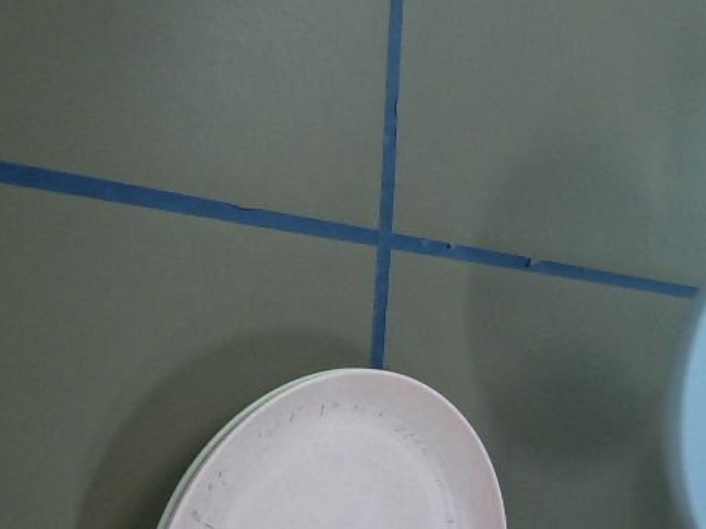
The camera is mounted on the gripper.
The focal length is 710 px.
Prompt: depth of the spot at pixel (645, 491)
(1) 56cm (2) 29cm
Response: (1) 56cm

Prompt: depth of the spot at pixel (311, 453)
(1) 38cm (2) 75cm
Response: (1) 38cm

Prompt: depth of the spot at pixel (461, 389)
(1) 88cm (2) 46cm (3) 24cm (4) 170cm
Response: (2) 46cm

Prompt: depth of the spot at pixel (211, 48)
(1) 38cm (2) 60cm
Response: (1) 38cm

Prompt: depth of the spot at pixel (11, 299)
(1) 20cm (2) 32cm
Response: (2) 32cm

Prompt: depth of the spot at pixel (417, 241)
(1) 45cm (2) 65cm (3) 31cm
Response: (1) 45cm

